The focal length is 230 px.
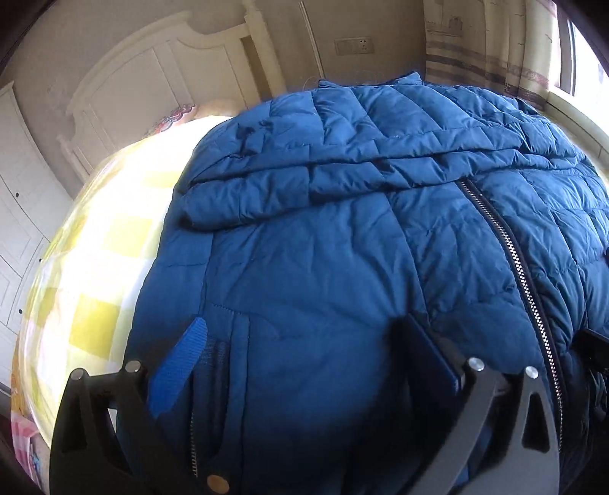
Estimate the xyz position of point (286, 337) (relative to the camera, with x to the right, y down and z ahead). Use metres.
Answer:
(-0.008, 0.041, 0.106)

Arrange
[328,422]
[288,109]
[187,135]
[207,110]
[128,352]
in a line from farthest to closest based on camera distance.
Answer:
1. [207,110]
2. [187,135]
3. [288,109]
4. [128,352]
5. [328,422]

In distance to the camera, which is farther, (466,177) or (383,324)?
(466,177)

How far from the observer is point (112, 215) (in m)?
0.219

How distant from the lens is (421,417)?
0.066 metres

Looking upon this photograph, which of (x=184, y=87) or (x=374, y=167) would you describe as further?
(x=184, y=87)

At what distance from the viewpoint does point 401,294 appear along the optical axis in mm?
103

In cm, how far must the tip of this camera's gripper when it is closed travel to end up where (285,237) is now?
4.7

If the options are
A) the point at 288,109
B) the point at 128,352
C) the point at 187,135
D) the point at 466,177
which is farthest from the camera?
the point at 187,135

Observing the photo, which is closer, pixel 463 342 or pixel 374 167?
pixel 463 342

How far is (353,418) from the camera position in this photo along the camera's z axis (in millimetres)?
77

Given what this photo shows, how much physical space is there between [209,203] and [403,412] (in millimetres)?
178

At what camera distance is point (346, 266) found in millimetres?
120

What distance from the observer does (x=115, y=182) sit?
256 millimetres

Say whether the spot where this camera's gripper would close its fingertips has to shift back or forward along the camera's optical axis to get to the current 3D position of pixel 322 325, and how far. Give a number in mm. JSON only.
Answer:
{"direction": "back", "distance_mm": 26}

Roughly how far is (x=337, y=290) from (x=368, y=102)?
0.204m

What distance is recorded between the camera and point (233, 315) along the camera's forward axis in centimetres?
12.4

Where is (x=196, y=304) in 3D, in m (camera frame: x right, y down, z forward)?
(-0.067, 0.034, 0.136)

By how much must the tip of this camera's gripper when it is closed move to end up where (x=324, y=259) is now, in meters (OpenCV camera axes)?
(0.012, -0.030, -0.003)

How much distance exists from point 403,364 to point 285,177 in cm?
13.6

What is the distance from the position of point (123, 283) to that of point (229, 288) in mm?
142

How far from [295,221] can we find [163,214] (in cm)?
18.4

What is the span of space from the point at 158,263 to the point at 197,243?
0.037 meters

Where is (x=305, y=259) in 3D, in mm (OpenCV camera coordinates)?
(1, 5, 131)

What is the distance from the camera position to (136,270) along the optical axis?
0.194 meters

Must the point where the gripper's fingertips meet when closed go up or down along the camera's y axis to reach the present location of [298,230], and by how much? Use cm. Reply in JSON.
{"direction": "up", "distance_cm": 4.7}

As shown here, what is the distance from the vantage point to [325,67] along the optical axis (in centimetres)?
82.0
